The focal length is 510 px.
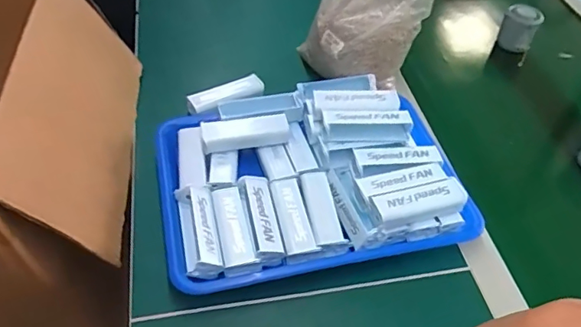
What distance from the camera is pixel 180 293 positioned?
0.48 meters

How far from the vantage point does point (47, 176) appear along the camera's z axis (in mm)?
568

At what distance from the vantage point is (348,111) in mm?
587

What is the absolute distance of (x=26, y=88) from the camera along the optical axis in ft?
1.89

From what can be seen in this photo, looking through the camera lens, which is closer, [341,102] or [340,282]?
[340,282]

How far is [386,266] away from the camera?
0.51 metres

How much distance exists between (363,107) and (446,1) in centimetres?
154.2

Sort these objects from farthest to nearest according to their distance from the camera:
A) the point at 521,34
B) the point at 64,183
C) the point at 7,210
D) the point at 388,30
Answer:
the point at 521,34, the point at 388,30, the point at 64,183, the point at 7,210

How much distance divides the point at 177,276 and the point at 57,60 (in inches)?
12.32

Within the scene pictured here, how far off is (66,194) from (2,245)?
128 mm

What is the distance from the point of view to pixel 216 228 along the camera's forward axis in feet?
1.72

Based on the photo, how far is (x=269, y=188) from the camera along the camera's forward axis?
0.56 metres

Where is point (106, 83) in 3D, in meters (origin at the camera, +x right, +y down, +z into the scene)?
(-0.230, -0.099, 0.648)

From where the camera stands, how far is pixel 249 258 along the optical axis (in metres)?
0.50

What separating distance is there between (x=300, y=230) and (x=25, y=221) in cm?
25.6

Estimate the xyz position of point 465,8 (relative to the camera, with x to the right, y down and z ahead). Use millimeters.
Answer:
(672, -591, 1945)

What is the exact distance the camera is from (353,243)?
0.52 metres

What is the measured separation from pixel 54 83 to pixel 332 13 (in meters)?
0.36

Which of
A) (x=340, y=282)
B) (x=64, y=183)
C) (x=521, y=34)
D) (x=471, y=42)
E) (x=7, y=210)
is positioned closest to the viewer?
(x=7, y=210)

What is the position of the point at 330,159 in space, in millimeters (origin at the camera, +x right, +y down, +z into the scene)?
(47, -4, 583)

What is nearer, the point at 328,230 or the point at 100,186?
the point at 328,230

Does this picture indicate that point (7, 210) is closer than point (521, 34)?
Yes

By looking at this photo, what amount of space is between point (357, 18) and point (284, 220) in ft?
1.00
